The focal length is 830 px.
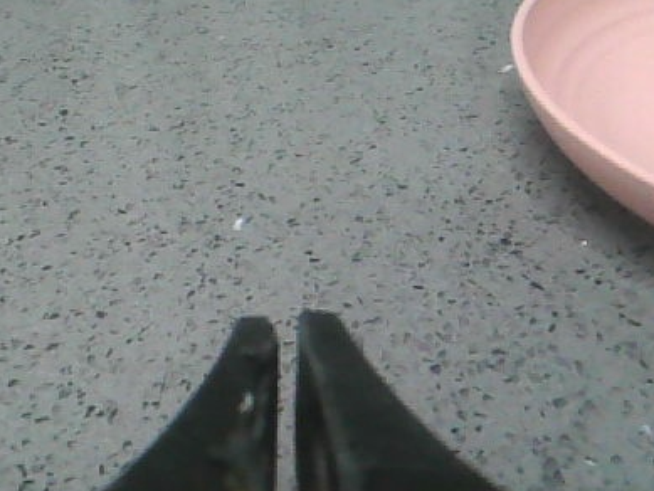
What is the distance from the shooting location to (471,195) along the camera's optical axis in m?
0.23

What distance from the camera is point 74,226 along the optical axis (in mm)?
223

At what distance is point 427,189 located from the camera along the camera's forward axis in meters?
0.23

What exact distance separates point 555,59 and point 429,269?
103 millimetres

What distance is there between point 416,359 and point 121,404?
6.3cm

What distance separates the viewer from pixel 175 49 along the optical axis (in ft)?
1.01

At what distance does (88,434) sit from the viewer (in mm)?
169

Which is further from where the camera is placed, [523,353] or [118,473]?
[523,353]

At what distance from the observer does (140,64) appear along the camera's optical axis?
300 millimetres

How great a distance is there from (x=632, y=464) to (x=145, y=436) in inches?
3.68

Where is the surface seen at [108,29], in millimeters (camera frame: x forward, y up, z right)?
(326, 87, -88)

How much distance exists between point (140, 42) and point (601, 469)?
0.756 feet

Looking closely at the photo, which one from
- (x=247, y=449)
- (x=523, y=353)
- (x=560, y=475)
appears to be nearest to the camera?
(x=247, y=449)

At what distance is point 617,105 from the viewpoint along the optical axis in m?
0.26

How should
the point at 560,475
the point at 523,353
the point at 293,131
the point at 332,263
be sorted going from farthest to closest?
the point at 293,131 > the point at 332,263 > the point at 523,353 > the point at 560,475

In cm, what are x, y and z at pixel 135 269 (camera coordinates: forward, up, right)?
(20.8, -0.6, -4.8)

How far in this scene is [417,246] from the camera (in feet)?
0.70

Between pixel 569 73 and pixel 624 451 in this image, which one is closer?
pixel 624 451

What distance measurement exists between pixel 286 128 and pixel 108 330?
9.7 cm

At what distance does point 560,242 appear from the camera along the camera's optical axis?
0.21 m

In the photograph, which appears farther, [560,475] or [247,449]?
[560,475]

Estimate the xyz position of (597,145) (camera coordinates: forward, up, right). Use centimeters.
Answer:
(19.0, 2.3, 6.1)

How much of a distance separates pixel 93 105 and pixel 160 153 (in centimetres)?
4.3
